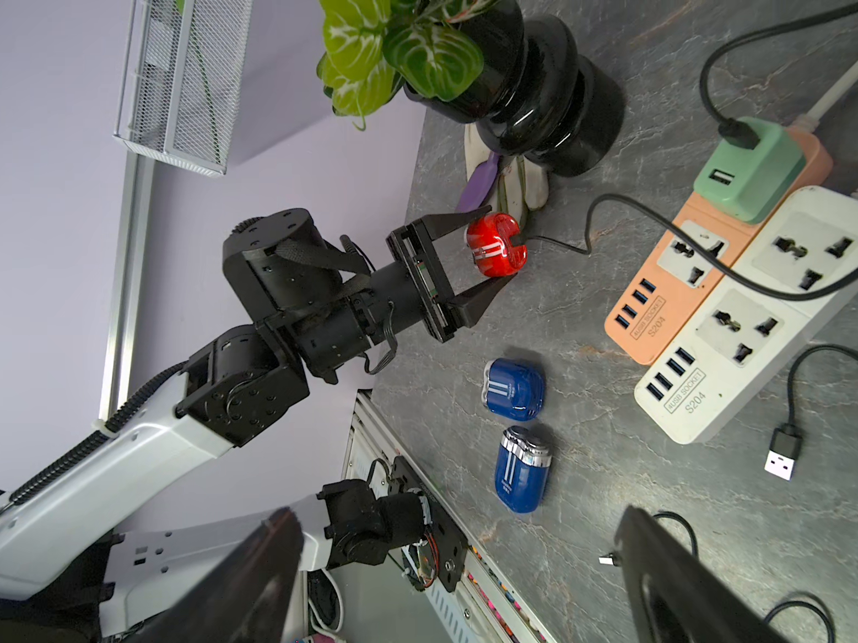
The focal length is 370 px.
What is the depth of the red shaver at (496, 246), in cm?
31.7
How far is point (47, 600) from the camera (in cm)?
27.6
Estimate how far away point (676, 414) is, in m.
0.25
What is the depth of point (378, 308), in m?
0.30
